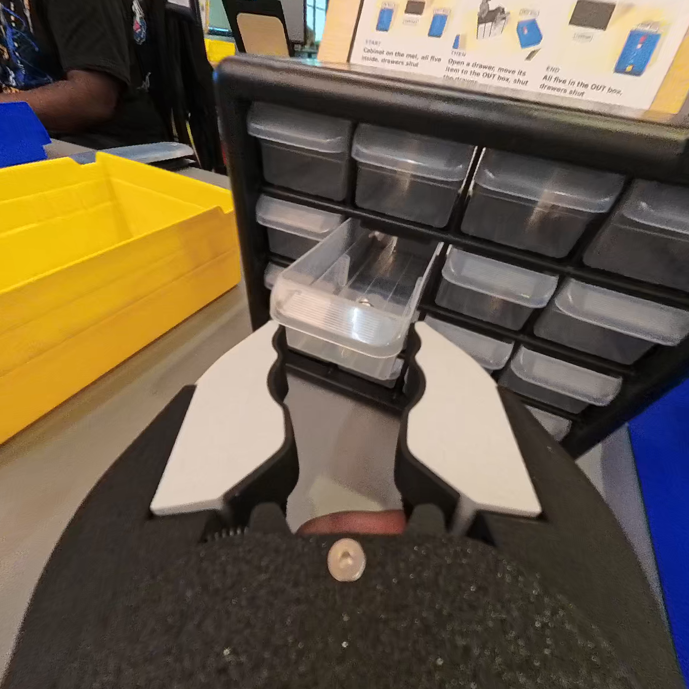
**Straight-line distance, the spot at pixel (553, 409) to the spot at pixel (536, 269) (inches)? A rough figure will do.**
4 inches

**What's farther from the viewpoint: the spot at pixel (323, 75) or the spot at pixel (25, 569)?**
the spot at pixel (25, 569)

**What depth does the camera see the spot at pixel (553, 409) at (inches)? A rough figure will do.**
8 inches

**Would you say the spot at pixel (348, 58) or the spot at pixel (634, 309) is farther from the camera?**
the spot at pixel (348, 58)

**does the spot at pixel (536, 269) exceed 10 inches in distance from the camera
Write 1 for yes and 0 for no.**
0

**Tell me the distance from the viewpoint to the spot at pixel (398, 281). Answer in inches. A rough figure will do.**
7 inches

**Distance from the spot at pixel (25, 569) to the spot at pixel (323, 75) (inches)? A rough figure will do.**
12 inches

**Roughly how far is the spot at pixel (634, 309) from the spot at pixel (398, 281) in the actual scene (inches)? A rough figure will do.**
4 inches

